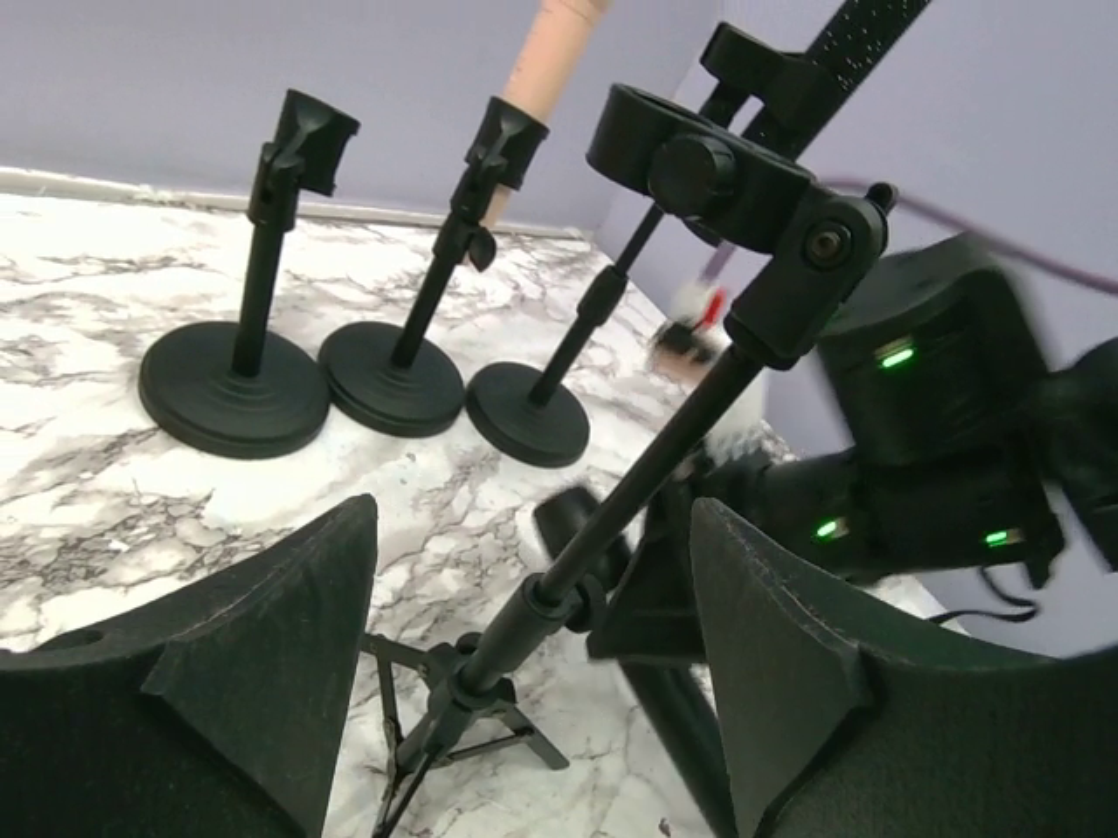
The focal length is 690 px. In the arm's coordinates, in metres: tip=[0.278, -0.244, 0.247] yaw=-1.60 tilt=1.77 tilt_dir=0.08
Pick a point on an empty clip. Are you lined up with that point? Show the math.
Empty clip: pixel (699, 166)
Spot straight below the gripper: below the image
Error right in the image: about 0.001 m
Error up in the image: about 0.039 m
Image right, in the arm's axes = (cos(yaw), sin(yaw)) = (cos(-1.60), sin(-1.60)) = (-0.029, -1.000)
Image up, in the arm's axes = (-sin(yaw), cos(yaw)) = (1.000, -0.029)
Move = error right * image right + error up * image up = 0.001 * (-0.029, -1.000) + 0.039 * (1.000, -0.029) = (0.039, -0.002) m
New position = tip + move = (0.278, -0.244) + (0.039, -0.002) = (0.317, -0.246) m
Distance to move = sqrt(0.039^2 + (-0.002)^2) = 0.039 m
Lined up (within 0.02 m)? 0.039 >= 0.02, so no
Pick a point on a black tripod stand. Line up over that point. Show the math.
Black tripod stand: pixel (575, 568)
Spot straight below the gripper: below the image
Error right in the image: about 0.038 m
Error up in the image: about 0.041 m
Image right, in the arm's axes = (cos(yaw), sin(yaw)) = (cos(-1.60), sin(-1.60)) = (-0.029, -1.000)
Image up, in the arm's axes = (-sin(yaw), cos(yaw)) = (1.000, -0.029)
Move = error right * image right + error up * image up = 0.038 * (-0.029, -1.000) + 0.041 * (1.000, -0.029) = (0.040, -0.039) m
New position = tip + move = (0.278, -0.244) + (0.040, -0.039) = (0.318, -0.283) m
Distance to move = sqrt(0.040^2 + (-0.039)^2) = 0.056 m
Lined up to begin with (within 0.02 m)? 0.056 >= 0.02, so no
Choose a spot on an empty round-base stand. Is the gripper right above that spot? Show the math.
Empty round-base stand: pixel (238, 376)
Spot straight below the gripper: below the image
Error right in the image: about -0.116 m
Error up in the image: about 0.252 m
Image right, in the arm's axes = (cos(yaw), sin(yaw)) = (cos(-1.60), sin(-1.60)) = (-0.029, -1.000)
Image up, in the arm's axes = (-sin(yaw), cos(yaw)) = (1.000, -0.029)
Move = error right * image right + error up * image up = -0.116 * (-0.029, -1.000) + 0.252 * (1.000, -0.029) = (0.255, 0.109) m
New position = tip + move = (0.278, -0.244) + (0.255, 0.109) = (0.533, -0.135) m
Distance to move = sqrt(0.255^2 + 0.109^2) = 0.277 m
Lined up (within 0.02 m)? 0.277 >= 0.02, so no
